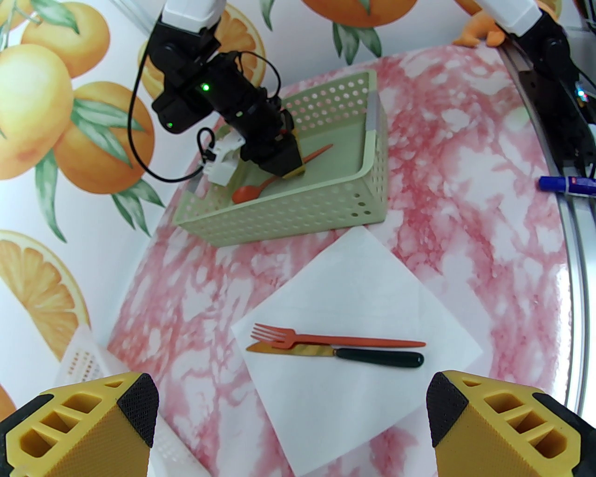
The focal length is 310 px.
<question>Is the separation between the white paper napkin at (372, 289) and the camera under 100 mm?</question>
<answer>No.</answer>
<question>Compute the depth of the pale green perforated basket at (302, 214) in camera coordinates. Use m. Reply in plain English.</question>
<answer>Measured from the camera, the pale green perforated basket at (302, 214) is 0.345 m away.</answer>
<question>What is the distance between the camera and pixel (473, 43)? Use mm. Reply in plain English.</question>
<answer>The camera is separated from pixel (473, 43) by 401 mm.</answer>
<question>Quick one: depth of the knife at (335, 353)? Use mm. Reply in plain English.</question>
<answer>The camera is separated from the knife at (335, 353) by 276 mm.</answer>
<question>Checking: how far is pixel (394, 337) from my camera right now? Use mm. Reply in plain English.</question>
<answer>The depth of pixel (394, 337) is 260 mm.</answer>
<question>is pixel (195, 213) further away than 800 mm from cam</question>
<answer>No.</answer>
